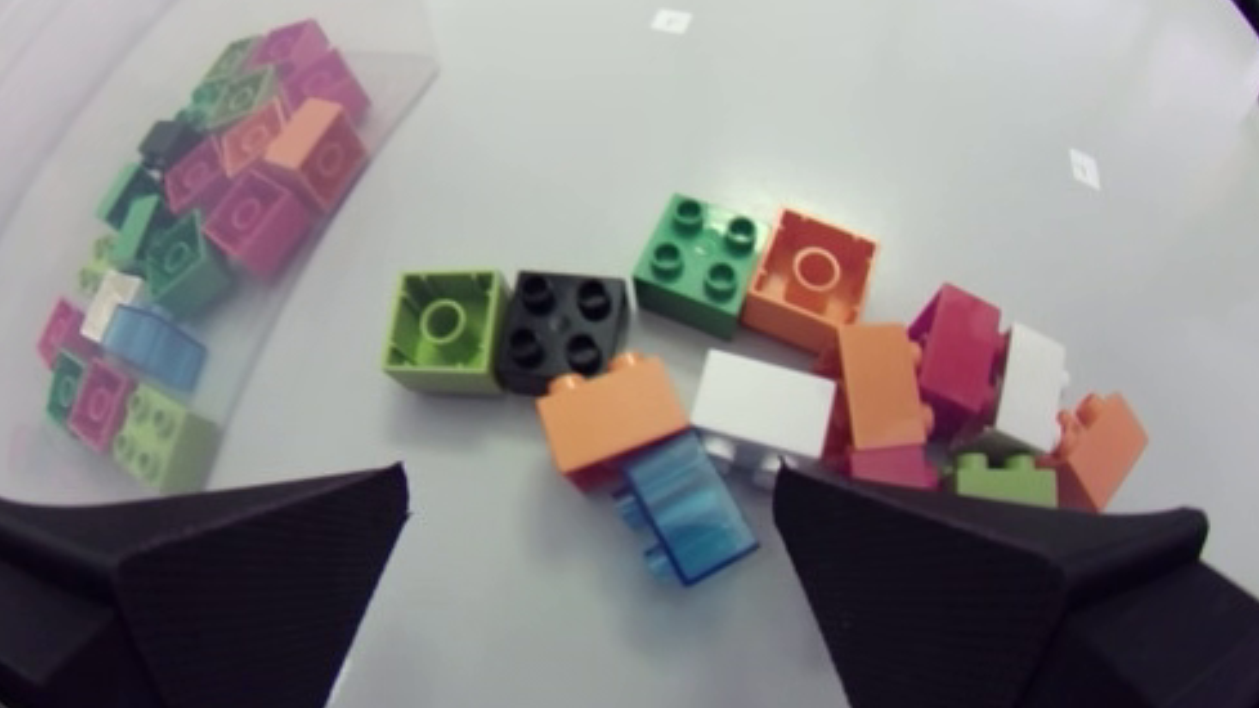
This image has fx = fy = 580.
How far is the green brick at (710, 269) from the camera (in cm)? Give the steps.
Actual span ≈ 3.1 cm
Opposite edges: (643, 247), (748, 282)
Apparent span = √((748 − 643)² + (282 − 247)²) = 111 px
Distance = focal length × actual span ÷ apparent span = 580 × 3.1 ÷ 111 = 16.2 cm
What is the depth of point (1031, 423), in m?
0.115
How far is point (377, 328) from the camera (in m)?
0.189
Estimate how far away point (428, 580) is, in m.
0.153
